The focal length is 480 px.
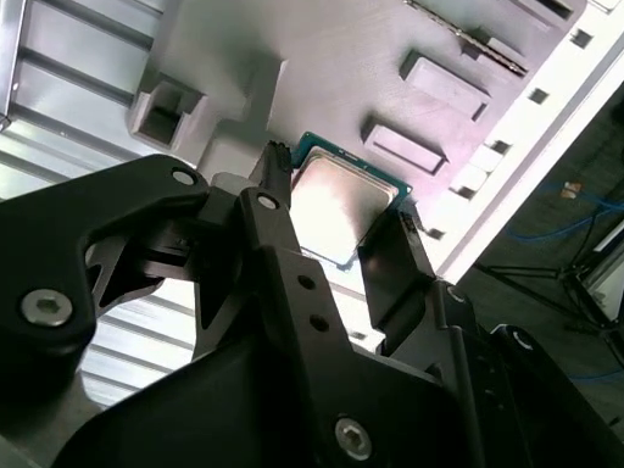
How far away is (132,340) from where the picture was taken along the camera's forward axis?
0.433 m

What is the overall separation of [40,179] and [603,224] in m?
1.429

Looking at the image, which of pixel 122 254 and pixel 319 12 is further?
pixel 319 12

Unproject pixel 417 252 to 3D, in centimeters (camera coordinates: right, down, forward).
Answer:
(3.1, 0.6, 14.4)

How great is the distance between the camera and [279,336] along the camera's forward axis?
76mm

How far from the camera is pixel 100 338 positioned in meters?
0.431

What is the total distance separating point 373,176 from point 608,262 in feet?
4.544

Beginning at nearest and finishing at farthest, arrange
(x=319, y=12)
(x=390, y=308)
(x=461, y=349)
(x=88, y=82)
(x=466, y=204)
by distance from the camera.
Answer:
1. (x=461, y=349)
2. (x=390, y=308)
3. (x=319, y=12)
4. (x=88, y=82)
5. (x=466, y=204)

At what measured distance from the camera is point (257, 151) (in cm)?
18.0

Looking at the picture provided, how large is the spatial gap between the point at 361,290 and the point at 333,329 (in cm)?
32.9

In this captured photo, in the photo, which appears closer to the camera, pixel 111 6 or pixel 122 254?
pixel 122 254

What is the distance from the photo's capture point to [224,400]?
0.067m

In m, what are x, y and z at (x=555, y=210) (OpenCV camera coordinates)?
(0.674, -0.066, 1.348)

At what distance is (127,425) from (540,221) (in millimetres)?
1469

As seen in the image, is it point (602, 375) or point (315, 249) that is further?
point (602, 375)

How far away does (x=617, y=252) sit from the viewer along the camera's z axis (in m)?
1.273

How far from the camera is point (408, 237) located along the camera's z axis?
0.149 m

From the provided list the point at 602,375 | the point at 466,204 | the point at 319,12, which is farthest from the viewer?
the point at 602,375

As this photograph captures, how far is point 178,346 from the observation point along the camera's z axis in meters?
0.438

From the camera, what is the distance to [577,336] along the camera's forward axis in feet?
5.252

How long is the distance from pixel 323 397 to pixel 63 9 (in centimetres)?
31.0

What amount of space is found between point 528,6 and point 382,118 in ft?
0.336

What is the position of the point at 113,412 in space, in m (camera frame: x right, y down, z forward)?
(-0.025, 0.023, 0.060)
